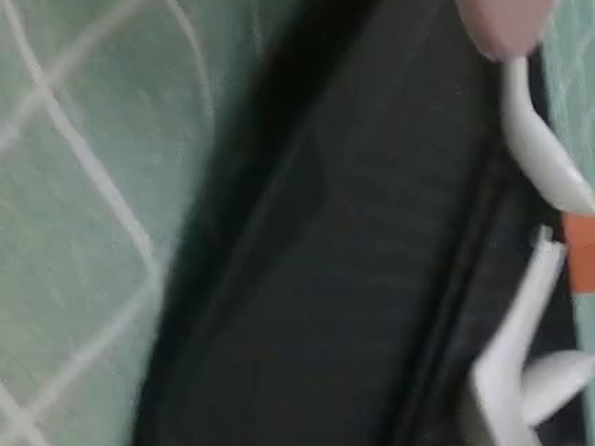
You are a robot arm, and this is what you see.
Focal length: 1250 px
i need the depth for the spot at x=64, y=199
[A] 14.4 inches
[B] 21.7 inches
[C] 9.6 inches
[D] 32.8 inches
[C] 9.6 inches
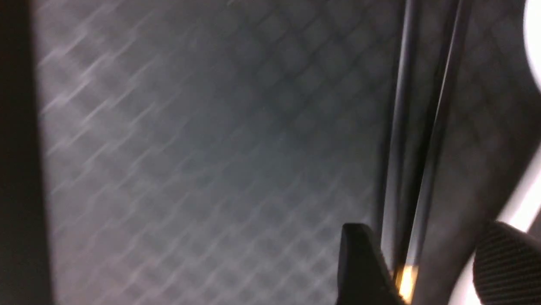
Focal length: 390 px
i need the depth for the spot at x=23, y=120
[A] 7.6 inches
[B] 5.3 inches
[B] 5.3 inches
